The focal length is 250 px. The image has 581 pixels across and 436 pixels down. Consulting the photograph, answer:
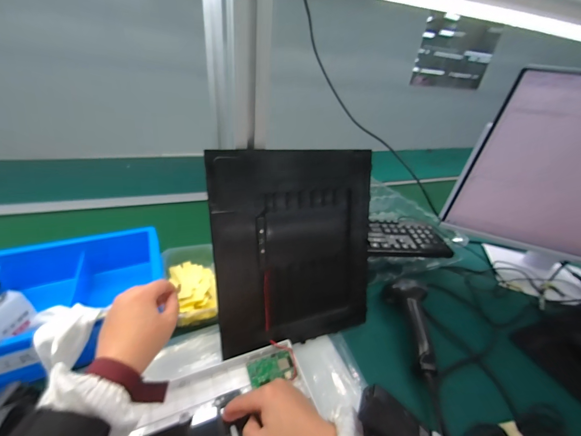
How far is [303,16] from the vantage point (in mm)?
580

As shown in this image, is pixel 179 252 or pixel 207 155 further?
pixel 179 252

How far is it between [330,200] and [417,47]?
1.844ft

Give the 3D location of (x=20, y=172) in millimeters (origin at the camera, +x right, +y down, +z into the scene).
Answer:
(-917, -153, 857)

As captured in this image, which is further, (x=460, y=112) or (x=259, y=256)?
(x=460, y=112)

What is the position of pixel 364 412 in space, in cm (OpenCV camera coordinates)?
(7.2, 19.0, 24.6)

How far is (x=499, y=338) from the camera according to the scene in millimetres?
408

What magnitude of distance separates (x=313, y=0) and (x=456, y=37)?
45.9 cm

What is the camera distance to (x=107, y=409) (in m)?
0.198

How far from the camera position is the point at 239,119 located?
0.995 ft

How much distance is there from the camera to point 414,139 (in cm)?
75.7

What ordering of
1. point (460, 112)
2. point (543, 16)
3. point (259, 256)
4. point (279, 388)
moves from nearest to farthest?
point (279, 388), point (259, 256), point (543, 16), point (460, 112)

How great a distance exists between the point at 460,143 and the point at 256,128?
0.534m

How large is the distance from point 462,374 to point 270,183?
41.6 centimetres

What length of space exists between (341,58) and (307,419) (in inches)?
37.56

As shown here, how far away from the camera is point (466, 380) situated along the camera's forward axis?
38.6 centimetres

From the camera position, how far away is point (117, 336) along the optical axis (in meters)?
0.245

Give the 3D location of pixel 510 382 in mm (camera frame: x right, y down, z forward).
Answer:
(318, 237, 366)

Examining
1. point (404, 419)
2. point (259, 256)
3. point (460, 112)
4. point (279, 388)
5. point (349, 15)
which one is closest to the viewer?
point (404, 419)

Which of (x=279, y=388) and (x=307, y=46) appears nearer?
(x=279, y=388)

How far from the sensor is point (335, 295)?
15.97 inches

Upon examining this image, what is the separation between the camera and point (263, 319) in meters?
0.364

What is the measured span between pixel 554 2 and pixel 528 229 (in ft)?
1.142
